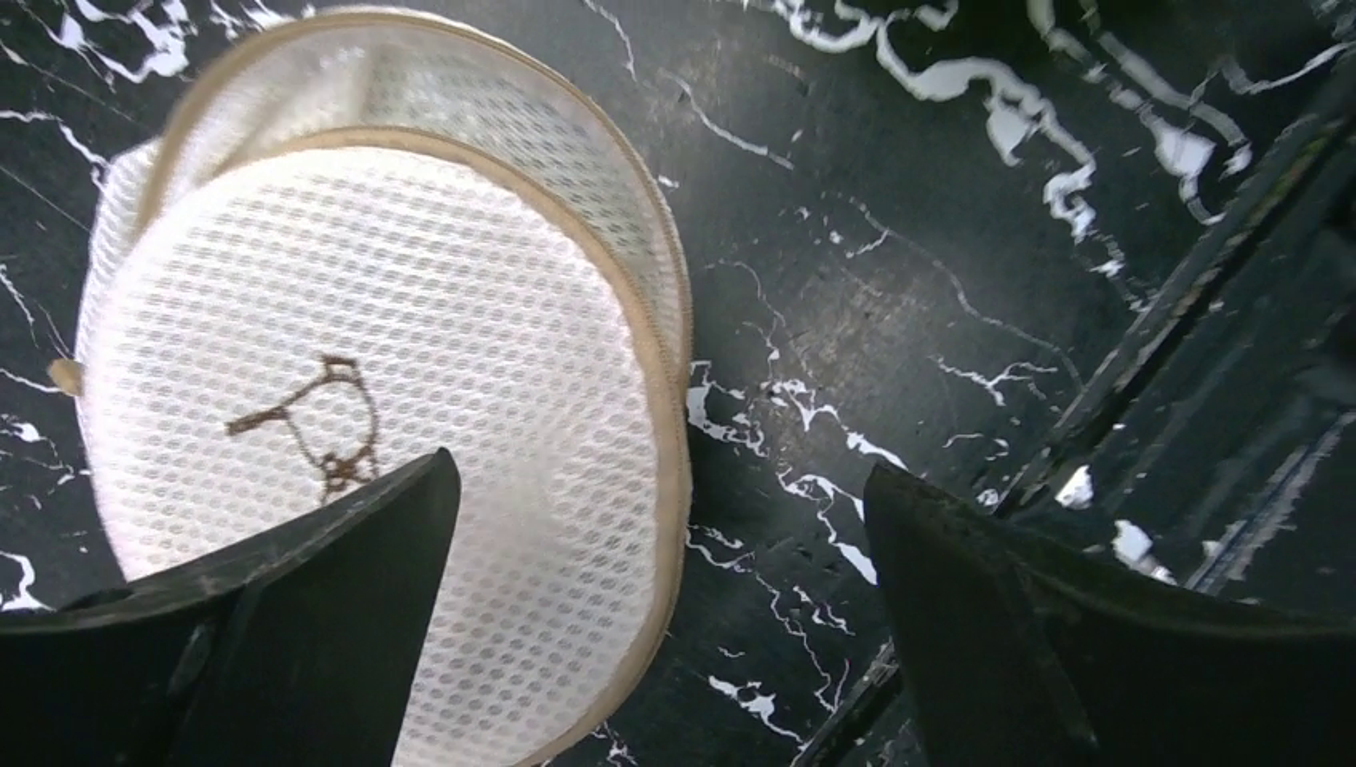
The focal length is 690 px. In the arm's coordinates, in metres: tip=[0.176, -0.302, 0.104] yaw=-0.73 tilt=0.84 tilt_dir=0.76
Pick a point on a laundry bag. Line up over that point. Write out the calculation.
Laundry bag: pixel (387, 275)
Where the gripper would land: (653, 470)
Gap right in the picture ≈ -0.062 m
Gap up in the picture ≈ 0.045 m
Picture right, in the arm's axes = (cos(yaw), sin(yaw)) = (cos(-0.73), sin(-0.73)) = (0.745, -0.667)
Picture up, in the arm's axes = (-sin(yaw), cos(yaw)) = (0.667, 0.745)
Move = gap right × picture right + gap up × picture up = -0.062 × (0.745, -0.667) + 0.045 × (0.667, 0.745) = (-0.016, 0.075) m
Target = tip + move = (0.176, -0.302) + (-0.016, 0.075) = (0.160, -0.227) m
Length of the move = √((-0.016)² + 0.075²) = 0.077 m
Lined up before moving (within 0.02 m)? 0.077 ≥ 0.02, so no
